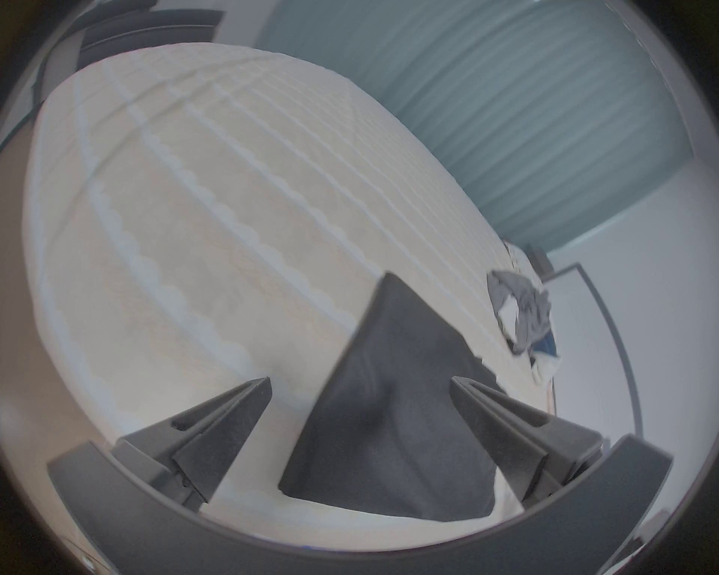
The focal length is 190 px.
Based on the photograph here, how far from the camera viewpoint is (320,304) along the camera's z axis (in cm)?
16.2

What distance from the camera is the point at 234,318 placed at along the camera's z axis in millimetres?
117

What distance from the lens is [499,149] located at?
97.6 cm

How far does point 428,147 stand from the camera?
1.183 meters

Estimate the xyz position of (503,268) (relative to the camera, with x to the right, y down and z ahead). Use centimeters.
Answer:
(65.3, -8.5, 74.8)

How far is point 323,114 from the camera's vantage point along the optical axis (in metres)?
0.334

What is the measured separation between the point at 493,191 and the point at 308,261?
1.614 metres

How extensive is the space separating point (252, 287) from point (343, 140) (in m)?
0.351

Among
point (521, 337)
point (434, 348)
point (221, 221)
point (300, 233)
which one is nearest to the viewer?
point (221, 221)

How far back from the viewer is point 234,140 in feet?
0.564

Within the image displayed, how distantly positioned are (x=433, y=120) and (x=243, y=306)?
1.611m

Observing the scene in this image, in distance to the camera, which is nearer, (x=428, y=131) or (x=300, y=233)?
(x=300, y=233)

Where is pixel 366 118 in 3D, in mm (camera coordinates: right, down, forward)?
(28, -558, 514)

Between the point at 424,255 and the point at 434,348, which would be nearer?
the point at 434,348

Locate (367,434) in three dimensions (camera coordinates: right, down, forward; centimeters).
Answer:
(0.7, 11.1, 12.6)

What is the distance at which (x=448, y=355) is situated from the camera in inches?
8.47

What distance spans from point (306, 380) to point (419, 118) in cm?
164.0

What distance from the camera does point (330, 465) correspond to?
0.103 metres

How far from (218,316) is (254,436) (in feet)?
0.264

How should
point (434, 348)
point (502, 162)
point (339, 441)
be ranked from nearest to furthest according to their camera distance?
point (339, 441), point (434, 348), point (502, 162)

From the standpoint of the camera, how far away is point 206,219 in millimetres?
128

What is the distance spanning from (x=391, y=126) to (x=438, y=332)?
883 mm

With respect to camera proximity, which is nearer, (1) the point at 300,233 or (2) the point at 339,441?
(2) the point at 339,441
